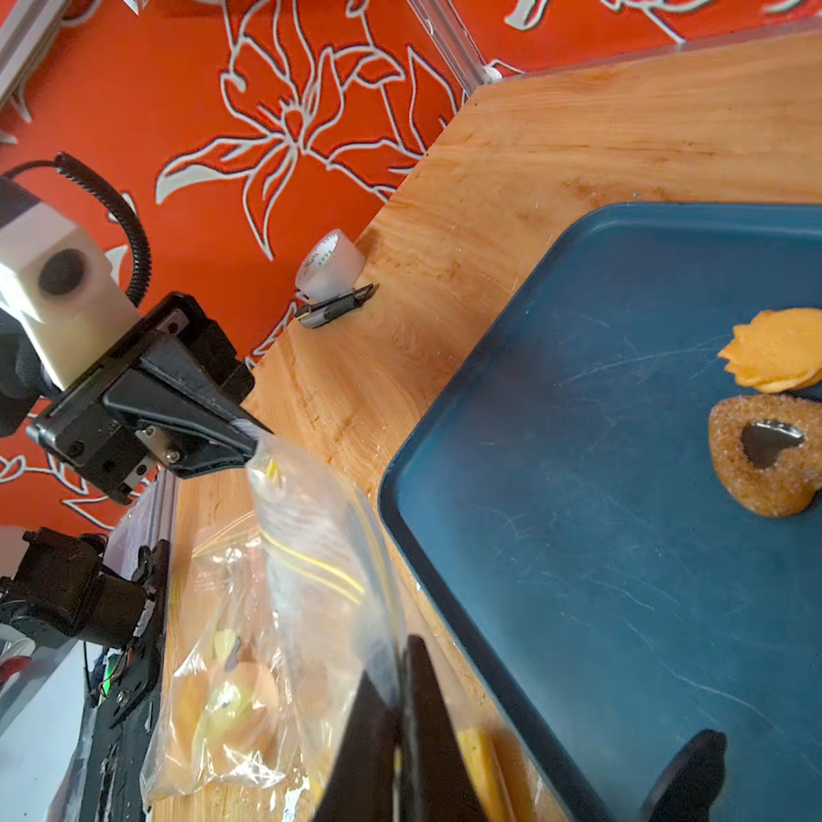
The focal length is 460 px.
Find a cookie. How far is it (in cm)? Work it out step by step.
Location: (788, 449)
Edge pixels: (792, 397), (792, 514)
Apparent size = 514 - 397 = 117 px
Real size ≈ 4.5 cm
Distance from the camera = focal length · real size / apparent size = 460 · 4.5 / 117 = 17.7 cm
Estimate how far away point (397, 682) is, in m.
0.080
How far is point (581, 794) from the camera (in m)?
0.182
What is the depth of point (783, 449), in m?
0.184
